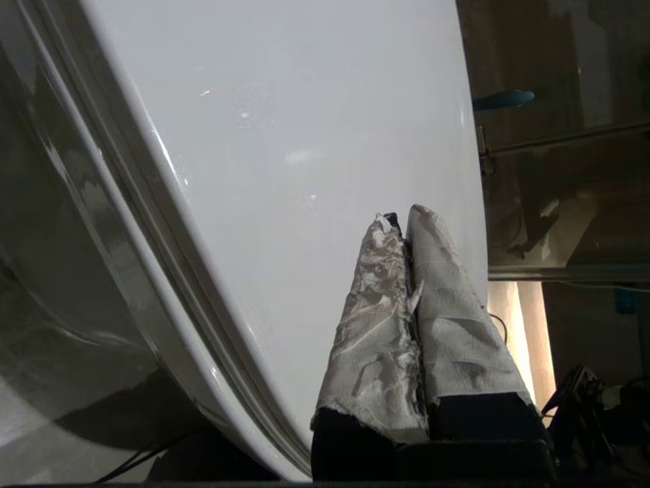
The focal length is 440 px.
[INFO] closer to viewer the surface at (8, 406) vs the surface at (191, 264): the surface at (191, 264)
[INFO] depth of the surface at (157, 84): 246 mm
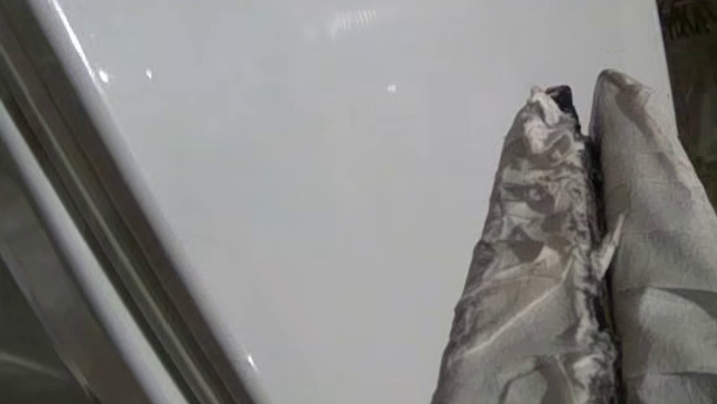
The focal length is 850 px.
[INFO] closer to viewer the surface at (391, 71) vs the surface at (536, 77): the surface at (391, 71)
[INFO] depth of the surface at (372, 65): 373 mm
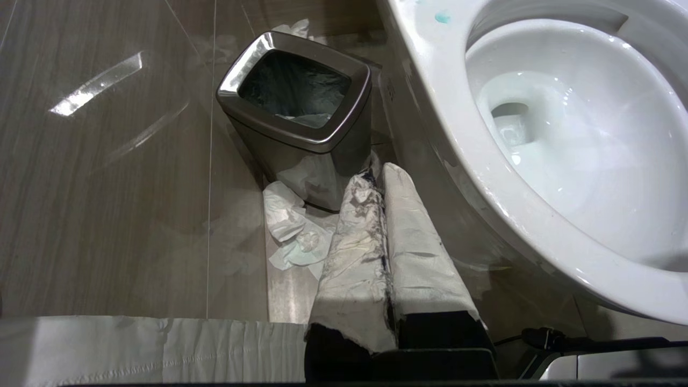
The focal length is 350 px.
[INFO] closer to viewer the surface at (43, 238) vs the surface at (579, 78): the surface at (43, 238)
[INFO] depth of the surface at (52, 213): 254 mm
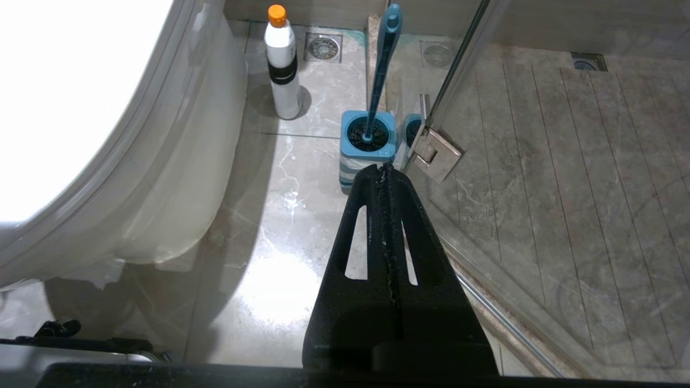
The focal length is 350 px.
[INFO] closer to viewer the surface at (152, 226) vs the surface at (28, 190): the surface at (28, 190)
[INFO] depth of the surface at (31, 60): 337 mm
